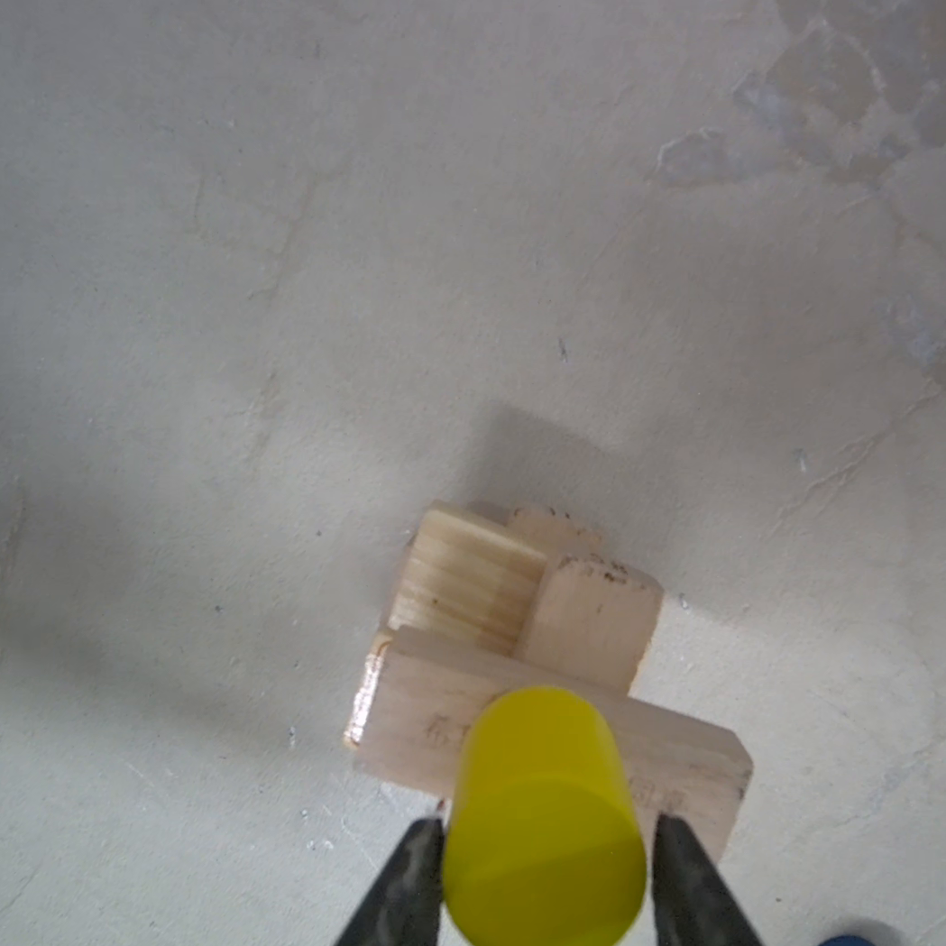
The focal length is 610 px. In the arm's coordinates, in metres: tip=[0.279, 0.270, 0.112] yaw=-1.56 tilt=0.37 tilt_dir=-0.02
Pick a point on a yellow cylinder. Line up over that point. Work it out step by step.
Yellow cylinder: at (542, 828)
Where the gripper would land: (544, 865)
Gap right in the picture: about -0.001 m
Gap up in the picture: about 0.010 m
Picture right, in the arm's axes = (cos(yaw), sin(yaw)) = (cos(-1.56), sin(-1.56)) = (0.011, -1.000)
Picture up, in the arm's axes = (-sin(yaw), cos(yaw)) = (1.000, 0.011)
Move = gap right * picture right + gap up * picture up = -0.001 * (0.011, -1.000) + 0.010 * (1.000, 0.011) = (0.010, 0.001) m
Target = tip + move = (0.279, 0.270) + (0.010, 0.001) = (0.289, 0.271) m
Length of the move = sqrt(0.010^2 + 0.001^2) = 0.010 m
Lined up already (within 0.02 m)? 0.010 < 0.02, so yes
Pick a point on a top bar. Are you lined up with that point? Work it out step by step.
Top bar: at (697, 767)
Where the gripper would land: (544, 865)
Gap right in the picture: about 0.030 m
Gap up in the picture: about 0.003 m
Picture right, in the arm's axes = (cos(yaw), sin(yaw)) = (cos(-1.56), sin(-1.56)) = (0.011, -1.000)
Picture up, in the arm's axes = (-sin(yaw), cos(yaw)) = (1.000, 0.011)
Move = gap right * picture right + gap up * picture up = 0.030 * (0.011, -1.000) + 0.003 * (1.000, 0.011) = (0.003, -0.030) m
Target = tip + move = (0.279, 0.270) + (0.003, -0.030) = (0.282, 0.240) m
Length of the move = sqrt(0.003^2 + (-0.030)^2) = 0.030 m
Lined up (within 0.02 m)? 0.030 >= 0.02, so no
